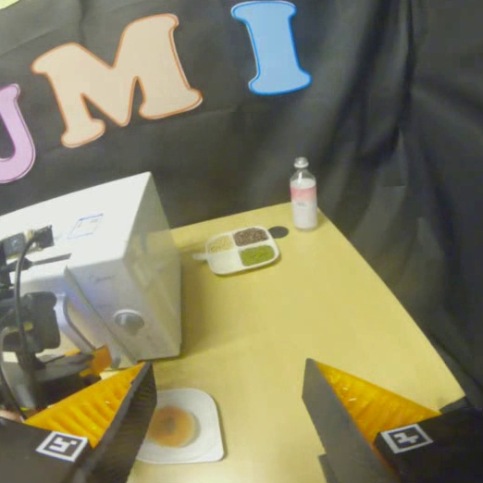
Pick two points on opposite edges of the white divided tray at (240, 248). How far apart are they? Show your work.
True span ≈ 16.9 cm
Edges: (205, 258), (275, 242)
Span in the image = sqrt((275 - 205)^2 + (258 - 242)^2) = 72 px
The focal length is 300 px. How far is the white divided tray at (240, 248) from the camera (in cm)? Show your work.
Depth = focal length * true span / span in the image = 300 * 16.9 / 72 = 70.4 cm
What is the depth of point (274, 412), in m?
0.347
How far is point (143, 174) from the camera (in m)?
0.566
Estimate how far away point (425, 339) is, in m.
0.365
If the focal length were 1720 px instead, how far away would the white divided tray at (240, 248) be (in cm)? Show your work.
Depth = focal length * true span / span in the image = 1720 * 16.9 / 72 = 403.7 cm
